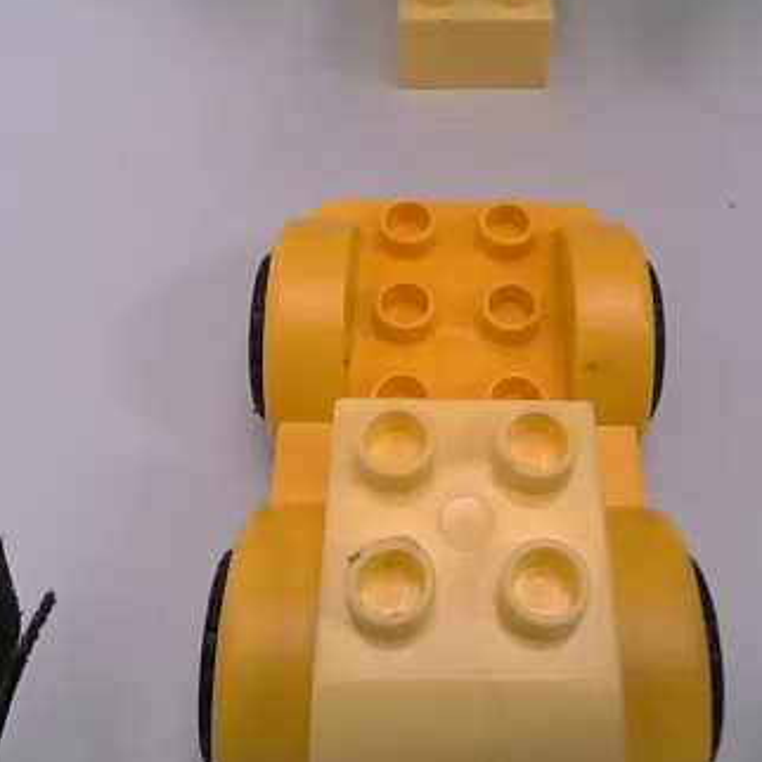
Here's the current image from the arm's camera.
Question: What's the move from fingertips to the pale yellow block at (467, 722), per gripper axis? Answer in cm. A rough figure will do.
Answer: 0 cm to the right, then 1 cm down, then 1 cm back

